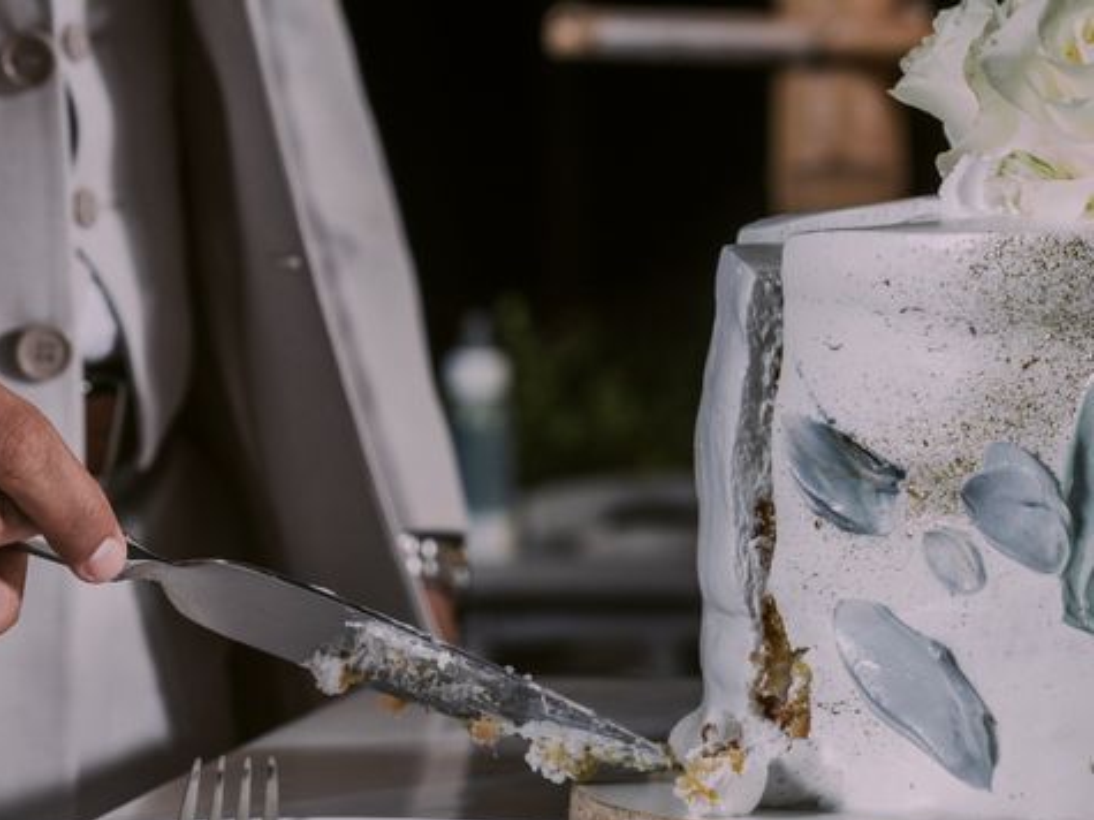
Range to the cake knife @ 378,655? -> 103.4 cm
